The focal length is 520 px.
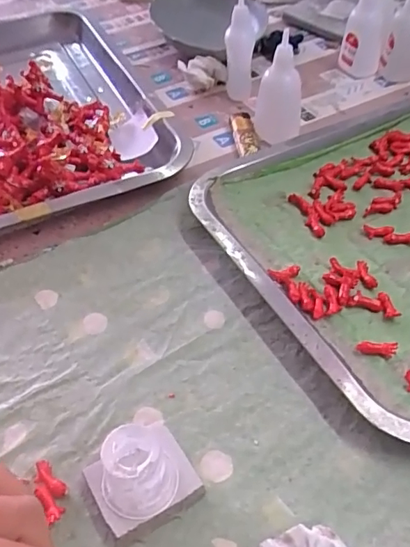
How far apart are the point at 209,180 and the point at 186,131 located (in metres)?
0.112

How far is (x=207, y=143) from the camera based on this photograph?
18.92 inches

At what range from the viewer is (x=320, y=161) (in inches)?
17.12

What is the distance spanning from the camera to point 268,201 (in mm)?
414

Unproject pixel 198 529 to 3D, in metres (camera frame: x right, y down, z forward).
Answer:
(-0.003, 0.127, 0.249)

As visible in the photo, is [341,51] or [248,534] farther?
[341,51]

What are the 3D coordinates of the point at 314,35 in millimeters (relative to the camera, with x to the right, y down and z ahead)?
(122, -264, 598)

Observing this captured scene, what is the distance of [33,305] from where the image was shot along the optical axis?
13.91 inches

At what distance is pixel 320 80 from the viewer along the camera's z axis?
0.543 metres

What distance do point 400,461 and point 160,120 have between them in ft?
1.114

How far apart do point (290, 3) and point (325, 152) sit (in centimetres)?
29.9

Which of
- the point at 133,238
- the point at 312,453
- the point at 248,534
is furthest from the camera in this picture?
the point at 133,238

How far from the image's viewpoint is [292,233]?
391 mm

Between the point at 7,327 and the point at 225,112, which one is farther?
the point at 225,112

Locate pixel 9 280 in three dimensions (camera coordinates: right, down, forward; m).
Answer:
(-0.140, 0.005, 0.368)

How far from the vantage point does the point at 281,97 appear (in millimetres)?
445

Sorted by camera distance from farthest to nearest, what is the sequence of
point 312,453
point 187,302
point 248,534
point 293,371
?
point 187,302 > point 293,371 > point 312,453 > point 248,534

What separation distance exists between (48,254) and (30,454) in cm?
15.8

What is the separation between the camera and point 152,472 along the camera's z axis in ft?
0.744

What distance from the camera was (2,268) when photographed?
379 mm

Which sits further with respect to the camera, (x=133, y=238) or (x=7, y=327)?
(x=133, y=238)

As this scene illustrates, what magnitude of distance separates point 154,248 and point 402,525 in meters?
0.239

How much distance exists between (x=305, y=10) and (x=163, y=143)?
29.0 centimetres
